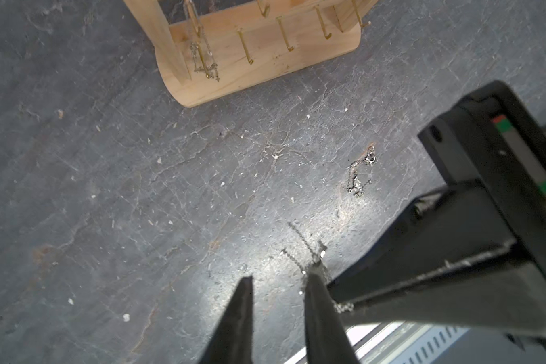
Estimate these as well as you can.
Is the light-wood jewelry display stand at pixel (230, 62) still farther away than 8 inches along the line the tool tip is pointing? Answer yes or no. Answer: Yes.
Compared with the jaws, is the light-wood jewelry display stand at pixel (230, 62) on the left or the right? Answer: Left for the light-wood jewelry display stand at pixel (230, 62).
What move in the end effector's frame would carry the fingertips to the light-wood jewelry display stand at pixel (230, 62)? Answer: Measured from the fingertips in the gripper frame, the light-wood jewelry display stand at pixel (230, 62) lies 2.2 inches to the left, 0.9 inches up and 10.3 inches forward.
